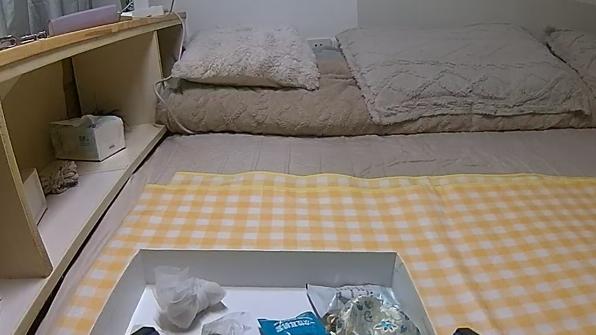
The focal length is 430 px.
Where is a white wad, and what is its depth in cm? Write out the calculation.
Position in the image: (185, 298)
Endpoints: (171, 324), (193, 276)
Size in the image = √((193 − 171)² + (324 − 276)²) = 53 px
Real size ≈ 5.7 cm
Depth = focal length × real size ÷ size in the image = 430 × 5.7 ÷ 53 = 46.2 cm
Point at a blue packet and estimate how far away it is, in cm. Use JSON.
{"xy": [293, 332], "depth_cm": 41.9}
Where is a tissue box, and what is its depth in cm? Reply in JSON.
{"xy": [90, 138], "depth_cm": 81.9}
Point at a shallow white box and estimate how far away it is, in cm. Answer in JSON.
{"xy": [400, 272], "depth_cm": 49.3}
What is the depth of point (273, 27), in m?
1.113
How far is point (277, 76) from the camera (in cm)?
105.0
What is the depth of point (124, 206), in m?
0.694
